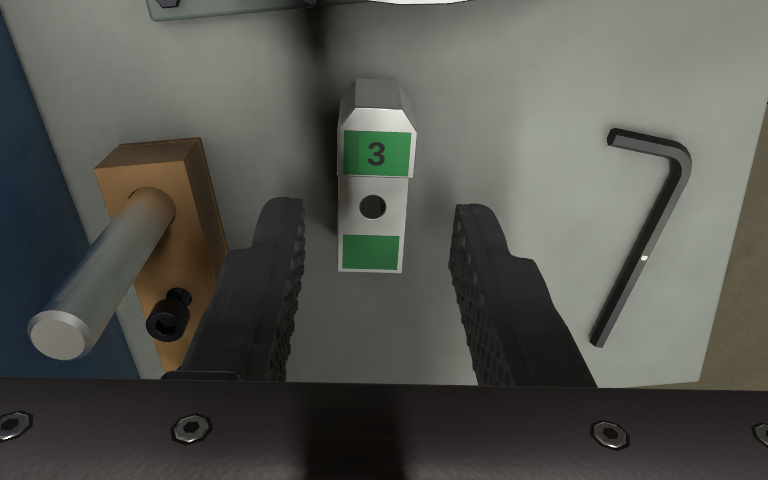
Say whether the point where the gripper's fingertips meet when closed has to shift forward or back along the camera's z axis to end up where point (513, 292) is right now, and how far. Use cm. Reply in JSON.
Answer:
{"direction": "back", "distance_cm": 4.3}

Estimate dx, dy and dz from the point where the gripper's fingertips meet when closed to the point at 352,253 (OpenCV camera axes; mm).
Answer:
(-10, 7, 46)

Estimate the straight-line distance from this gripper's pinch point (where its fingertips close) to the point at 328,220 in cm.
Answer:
6.9

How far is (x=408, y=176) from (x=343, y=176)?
0.084 feet

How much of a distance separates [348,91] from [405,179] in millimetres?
35

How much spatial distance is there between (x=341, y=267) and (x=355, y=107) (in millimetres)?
65

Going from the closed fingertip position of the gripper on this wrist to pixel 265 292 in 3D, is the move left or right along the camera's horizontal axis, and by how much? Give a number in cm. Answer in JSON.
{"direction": "left", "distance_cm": 2.2}

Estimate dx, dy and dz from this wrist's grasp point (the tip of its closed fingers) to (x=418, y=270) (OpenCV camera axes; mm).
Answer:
(16, 15, 78)

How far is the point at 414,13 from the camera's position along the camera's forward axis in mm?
193

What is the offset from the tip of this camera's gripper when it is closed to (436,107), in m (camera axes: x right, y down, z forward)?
(0.020, -0.045, 0.045)

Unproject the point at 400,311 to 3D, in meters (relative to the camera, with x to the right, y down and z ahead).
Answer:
(0.007, 0.031, 0.252)

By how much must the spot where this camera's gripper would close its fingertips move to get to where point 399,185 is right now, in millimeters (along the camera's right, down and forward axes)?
(7, -16, 34)

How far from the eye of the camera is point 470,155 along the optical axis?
0.716 feet

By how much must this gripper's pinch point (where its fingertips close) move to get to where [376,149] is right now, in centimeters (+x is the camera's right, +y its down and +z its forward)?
(-0.1, -2.5, 1.2)

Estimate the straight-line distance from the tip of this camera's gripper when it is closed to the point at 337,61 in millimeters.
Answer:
71

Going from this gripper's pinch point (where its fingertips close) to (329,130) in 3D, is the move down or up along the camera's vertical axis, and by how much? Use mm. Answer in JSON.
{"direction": "up", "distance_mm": 38}

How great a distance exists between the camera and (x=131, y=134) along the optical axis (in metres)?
0.210

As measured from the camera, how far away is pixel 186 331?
22.4 centimetres

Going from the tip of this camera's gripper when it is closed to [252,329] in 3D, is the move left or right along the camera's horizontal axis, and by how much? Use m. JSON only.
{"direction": "left", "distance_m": 0.022}

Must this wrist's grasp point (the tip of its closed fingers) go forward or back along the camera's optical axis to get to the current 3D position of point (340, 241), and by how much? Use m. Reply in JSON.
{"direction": "forward", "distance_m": 0.044}
